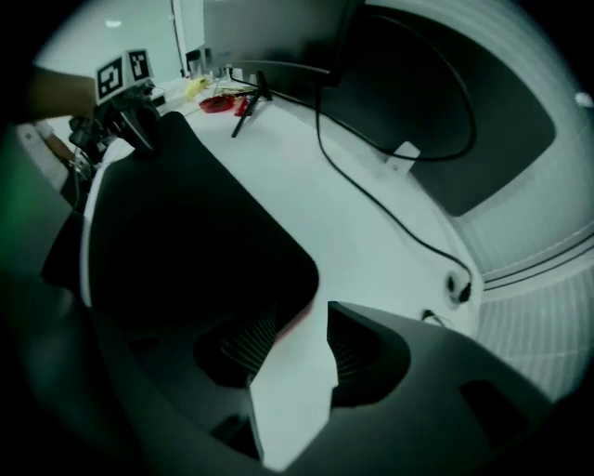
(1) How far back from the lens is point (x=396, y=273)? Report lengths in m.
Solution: About 0.149 m.
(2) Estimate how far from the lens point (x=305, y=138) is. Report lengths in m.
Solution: About 0.227 m.
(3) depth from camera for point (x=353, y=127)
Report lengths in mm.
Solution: About 243 mm.
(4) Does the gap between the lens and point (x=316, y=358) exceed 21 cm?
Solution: No.
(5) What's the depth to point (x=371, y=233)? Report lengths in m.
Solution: About 0.166 m.
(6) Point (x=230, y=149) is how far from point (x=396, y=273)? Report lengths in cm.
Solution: About 30.6 cm.
